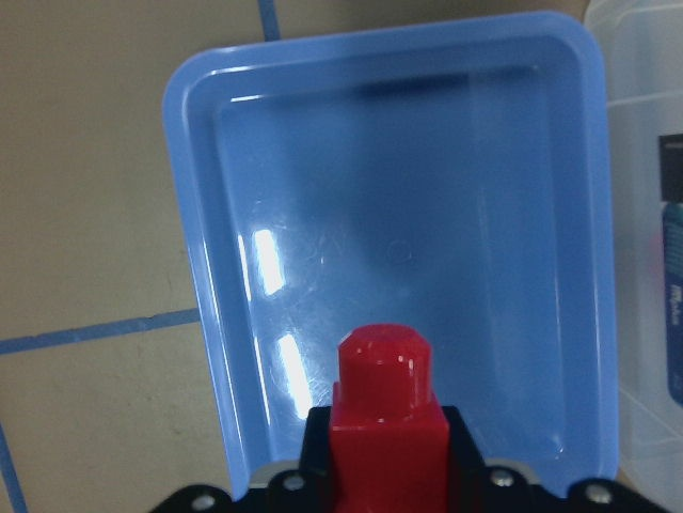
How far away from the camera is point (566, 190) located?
11.74 inches

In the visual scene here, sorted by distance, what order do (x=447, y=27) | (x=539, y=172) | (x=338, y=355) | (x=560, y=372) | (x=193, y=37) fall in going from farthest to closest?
(x=560, y=372), (x=539, y=172), (x=193, y=37), (x=447, y=27), (x=338, y=355)

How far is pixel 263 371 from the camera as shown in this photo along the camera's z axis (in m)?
0.331

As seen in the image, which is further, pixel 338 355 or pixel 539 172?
pixel 539 172

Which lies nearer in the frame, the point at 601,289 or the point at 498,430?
the point at 601,289

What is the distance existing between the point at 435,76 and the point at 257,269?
16.1 cm

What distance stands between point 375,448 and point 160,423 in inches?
10.03

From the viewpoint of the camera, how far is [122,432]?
33.1cm

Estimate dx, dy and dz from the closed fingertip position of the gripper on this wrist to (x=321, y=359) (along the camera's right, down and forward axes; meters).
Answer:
(-0.028, 0.010, 0.166)

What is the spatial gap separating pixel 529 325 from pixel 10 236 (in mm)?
333

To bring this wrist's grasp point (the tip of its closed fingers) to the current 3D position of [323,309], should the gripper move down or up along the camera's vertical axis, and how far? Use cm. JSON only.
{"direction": "up", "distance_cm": 2.4}

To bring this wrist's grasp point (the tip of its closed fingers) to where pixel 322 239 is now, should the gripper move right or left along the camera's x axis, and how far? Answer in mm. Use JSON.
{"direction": "left", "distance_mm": 27}

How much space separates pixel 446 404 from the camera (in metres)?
0.334

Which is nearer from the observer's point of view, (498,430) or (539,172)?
(539,172)

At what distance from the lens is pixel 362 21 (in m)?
0.286

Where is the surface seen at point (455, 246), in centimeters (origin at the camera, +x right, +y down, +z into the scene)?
(7.0, -0.6, 31.6)

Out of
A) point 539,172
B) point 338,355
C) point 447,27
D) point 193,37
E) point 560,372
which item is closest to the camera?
point 338,355

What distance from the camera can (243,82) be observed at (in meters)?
0.282

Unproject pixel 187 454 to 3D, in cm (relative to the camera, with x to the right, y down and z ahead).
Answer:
(-10.9, 13.7, 34.0)

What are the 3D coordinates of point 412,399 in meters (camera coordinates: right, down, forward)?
(0.017, 0.038, 0.129)

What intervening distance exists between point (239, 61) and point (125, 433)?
0.822 ft

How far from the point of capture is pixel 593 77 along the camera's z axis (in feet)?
0.867

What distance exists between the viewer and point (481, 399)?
13.21 inches

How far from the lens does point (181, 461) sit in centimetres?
34.0

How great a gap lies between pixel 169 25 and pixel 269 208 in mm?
119

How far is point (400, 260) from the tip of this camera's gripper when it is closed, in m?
0.166

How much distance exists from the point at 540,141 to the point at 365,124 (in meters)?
0.109
